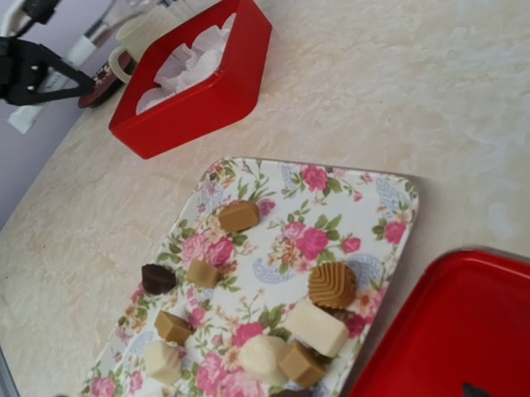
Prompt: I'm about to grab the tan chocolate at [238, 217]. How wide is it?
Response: about 22 mm

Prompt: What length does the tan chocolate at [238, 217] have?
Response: about 33 mm

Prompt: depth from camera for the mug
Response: about 601 mm

